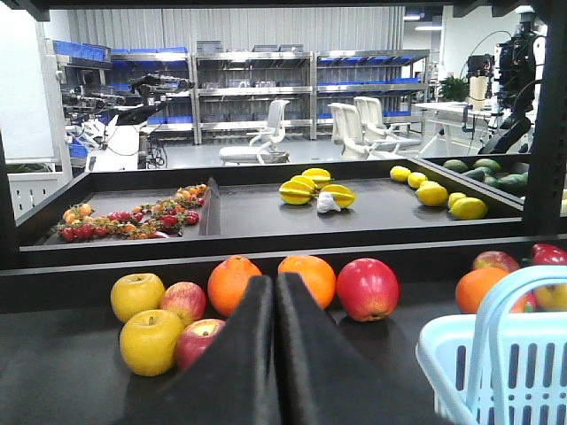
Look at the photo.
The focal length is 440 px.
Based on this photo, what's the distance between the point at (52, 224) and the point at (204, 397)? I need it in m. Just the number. 1.200
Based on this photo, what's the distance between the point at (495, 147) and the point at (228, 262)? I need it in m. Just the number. 2.289
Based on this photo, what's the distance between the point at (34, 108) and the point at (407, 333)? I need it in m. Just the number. 1.253
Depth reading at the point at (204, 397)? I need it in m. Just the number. 0.063
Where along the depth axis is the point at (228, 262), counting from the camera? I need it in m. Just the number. 0.701
